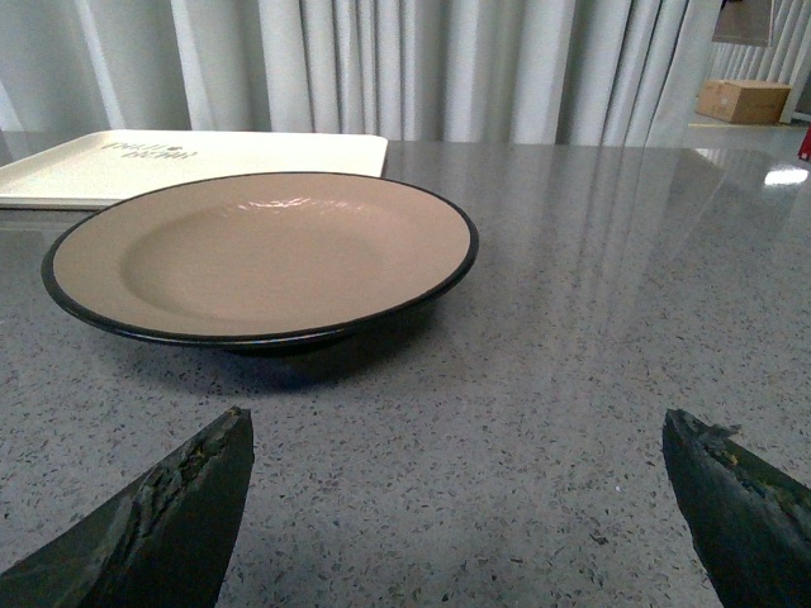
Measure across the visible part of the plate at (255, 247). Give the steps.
True span ≈ 20.1 cm
Edges: (42, 273), (475, 256)
Span in the image = sqrt((475 - 42)^2 + (273 - 256)^2) = 433 px
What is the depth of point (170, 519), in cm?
7.1
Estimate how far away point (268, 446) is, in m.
0.206
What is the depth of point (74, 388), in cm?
23.8
